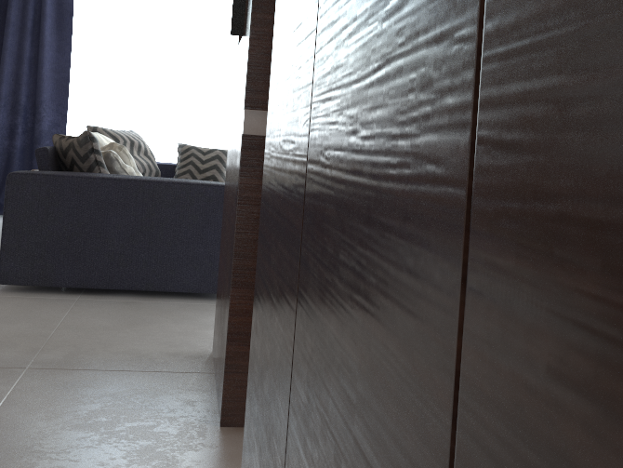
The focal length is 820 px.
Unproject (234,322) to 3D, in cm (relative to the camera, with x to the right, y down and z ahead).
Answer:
(-18, 21, 202)

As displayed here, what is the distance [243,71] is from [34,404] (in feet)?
3.20

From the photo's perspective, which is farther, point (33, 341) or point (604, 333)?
point (33, 341)

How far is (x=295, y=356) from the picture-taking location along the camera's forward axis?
33.1 inches

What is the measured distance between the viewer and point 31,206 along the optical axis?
3459 millimetres

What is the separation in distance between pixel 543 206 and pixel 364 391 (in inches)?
11.0

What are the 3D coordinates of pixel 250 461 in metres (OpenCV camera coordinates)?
(-0.09, 0.32, 1.23)

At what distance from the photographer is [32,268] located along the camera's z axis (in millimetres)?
3490

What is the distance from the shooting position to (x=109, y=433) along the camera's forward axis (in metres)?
1.95

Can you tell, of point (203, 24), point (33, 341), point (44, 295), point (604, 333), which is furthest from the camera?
point (203, 24)

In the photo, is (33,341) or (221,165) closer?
(33,341)

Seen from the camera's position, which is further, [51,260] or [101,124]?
[101,124]

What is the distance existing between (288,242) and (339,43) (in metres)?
0.32

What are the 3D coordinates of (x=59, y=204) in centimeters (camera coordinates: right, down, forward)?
(-106, -13, 348)

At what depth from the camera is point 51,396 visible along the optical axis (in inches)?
85.8

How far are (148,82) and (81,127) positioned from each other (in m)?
0.65

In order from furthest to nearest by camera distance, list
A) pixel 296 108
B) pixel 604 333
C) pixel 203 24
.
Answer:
pixel 203 24, pixel 296 108, pixel 604 333

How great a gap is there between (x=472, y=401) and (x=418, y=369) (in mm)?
77

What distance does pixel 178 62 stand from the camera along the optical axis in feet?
22.2

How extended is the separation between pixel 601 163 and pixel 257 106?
177cm

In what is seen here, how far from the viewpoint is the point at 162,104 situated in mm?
6709

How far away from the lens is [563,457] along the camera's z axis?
0.84ft

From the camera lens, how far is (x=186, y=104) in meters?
6.81
